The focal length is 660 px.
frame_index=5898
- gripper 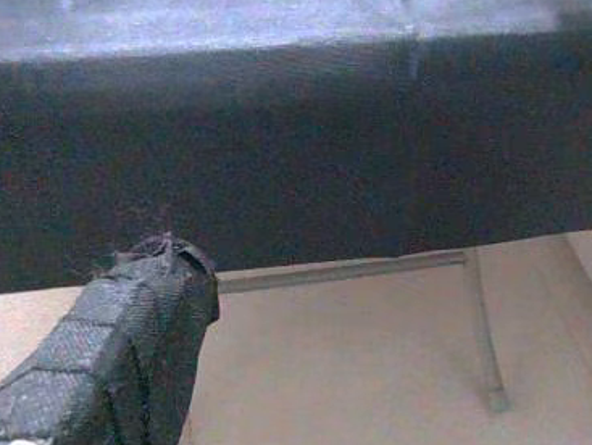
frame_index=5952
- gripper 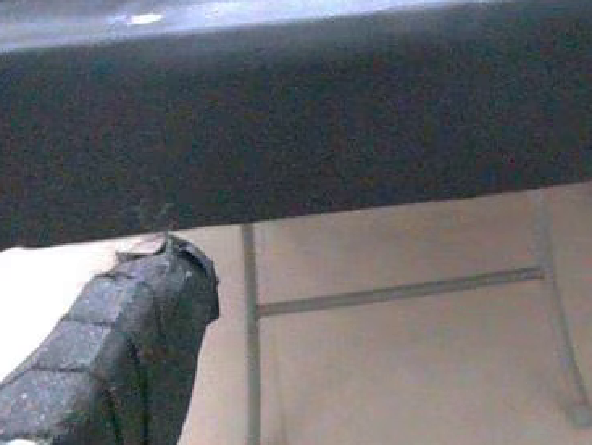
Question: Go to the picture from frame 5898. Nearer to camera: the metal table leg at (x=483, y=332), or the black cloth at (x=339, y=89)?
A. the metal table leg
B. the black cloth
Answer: B. the black cloth

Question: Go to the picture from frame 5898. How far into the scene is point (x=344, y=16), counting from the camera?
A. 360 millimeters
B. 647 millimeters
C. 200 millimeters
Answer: C. 200 millimeters

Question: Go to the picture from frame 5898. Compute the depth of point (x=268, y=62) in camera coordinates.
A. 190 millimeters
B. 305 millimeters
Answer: A. 190 millimeters

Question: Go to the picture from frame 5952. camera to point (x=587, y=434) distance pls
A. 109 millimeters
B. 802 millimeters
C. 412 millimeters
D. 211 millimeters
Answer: B. 802 millimeters

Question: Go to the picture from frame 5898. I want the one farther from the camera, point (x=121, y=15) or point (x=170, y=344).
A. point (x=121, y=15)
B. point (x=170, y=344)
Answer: A. point (x=121, y=15)

